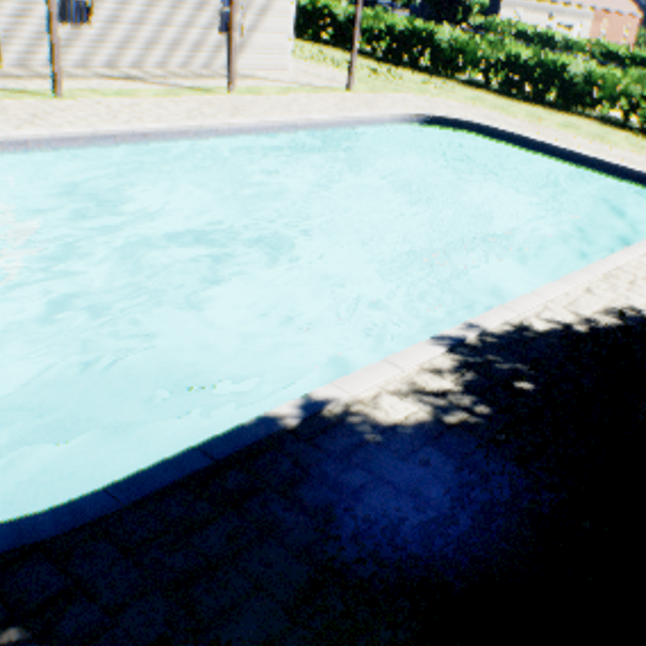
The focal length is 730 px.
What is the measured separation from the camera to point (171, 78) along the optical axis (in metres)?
22.0

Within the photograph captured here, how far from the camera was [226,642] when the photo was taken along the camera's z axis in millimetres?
4708

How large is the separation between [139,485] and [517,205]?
18.5 metres

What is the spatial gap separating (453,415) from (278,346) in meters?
6.35

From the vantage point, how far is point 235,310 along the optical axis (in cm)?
1452

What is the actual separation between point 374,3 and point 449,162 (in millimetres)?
29477

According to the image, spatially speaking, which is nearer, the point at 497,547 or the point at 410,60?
the point at 497,547

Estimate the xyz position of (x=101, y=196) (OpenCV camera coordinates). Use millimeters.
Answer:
(-4440, -2614, 16456)

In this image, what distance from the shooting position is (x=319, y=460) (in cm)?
653

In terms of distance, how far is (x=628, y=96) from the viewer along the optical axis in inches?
1025

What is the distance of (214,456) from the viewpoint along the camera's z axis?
644cm

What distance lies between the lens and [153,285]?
15124mm

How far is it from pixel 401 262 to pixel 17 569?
1419cm

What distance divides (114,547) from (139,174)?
12.6 metres

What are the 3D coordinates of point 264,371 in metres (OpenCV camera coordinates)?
(-0.87, 0.81, 12.41)

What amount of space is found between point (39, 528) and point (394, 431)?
9.97ft

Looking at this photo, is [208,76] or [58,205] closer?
[58,205]

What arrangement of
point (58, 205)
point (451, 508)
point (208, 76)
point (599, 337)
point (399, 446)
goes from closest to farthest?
point (451, 508) < point (399, 446) < point (599, 337) < point (58, 205) < point (208, 76)

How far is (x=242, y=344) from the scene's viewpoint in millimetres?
13234

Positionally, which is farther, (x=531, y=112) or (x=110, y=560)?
(x=531, y=112)

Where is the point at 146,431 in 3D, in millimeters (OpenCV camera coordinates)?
(-2294, 1478, 10506)

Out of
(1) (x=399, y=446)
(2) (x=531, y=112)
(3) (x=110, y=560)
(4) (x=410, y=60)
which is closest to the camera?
(3) (x=110, y=560)

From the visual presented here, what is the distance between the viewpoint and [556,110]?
2724 centimetres
